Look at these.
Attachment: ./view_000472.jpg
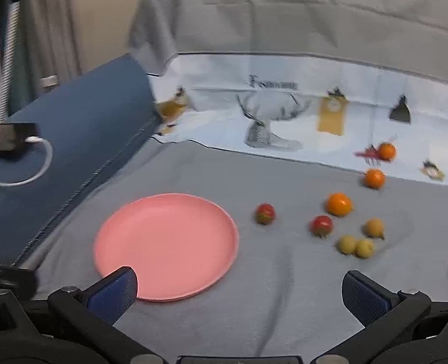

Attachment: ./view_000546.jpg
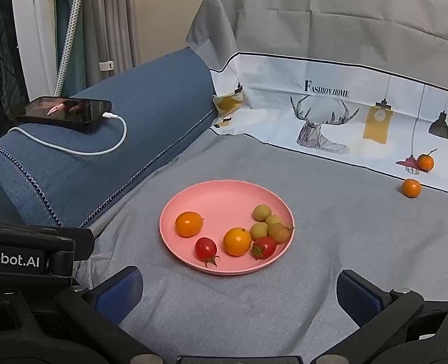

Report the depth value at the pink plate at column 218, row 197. Approx. 52.9 centimeters.
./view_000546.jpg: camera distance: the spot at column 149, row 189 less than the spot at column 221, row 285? No.
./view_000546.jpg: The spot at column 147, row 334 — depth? Approx. 34.2 centimeters.
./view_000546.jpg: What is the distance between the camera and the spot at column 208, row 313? Approx. 36.1 centimeters.
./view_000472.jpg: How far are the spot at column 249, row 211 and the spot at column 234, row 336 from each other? Approx. 21.7 centimeters.
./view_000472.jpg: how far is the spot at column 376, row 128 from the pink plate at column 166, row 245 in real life Approx. 53.8 centimeters.
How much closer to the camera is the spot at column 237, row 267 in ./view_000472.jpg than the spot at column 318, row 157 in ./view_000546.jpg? 25.2 centimeters.
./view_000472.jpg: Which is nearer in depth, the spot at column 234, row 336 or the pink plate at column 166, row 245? The spot at column 234, row 336.
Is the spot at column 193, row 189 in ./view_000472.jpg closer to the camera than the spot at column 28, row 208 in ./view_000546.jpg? No.
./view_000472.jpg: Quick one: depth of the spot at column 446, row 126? Approx. 62.3 centimeters.
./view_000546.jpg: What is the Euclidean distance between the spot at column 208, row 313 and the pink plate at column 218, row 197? Approx. 21.6 centimeters.
